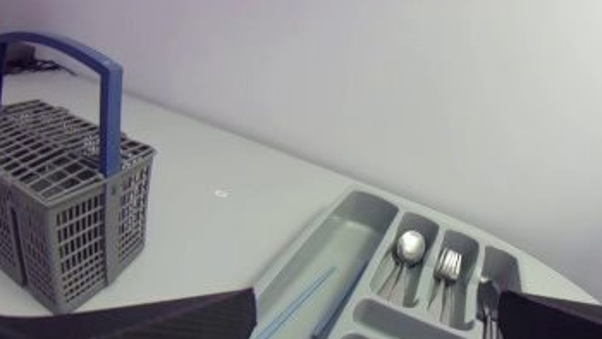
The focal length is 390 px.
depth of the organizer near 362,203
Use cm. 58.7 cm
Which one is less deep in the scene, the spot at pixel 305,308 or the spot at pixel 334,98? the spot at pixel 305,308
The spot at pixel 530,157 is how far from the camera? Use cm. 68.3 cm
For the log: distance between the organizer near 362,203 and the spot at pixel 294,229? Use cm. 11.4 cm
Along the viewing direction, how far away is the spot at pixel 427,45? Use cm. 69.3 cm
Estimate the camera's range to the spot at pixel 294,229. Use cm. 54.5 cm
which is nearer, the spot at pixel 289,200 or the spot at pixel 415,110 the spot at pixel 289,200
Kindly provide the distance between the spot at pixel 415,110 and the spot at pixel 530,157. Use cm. 25.4 cm
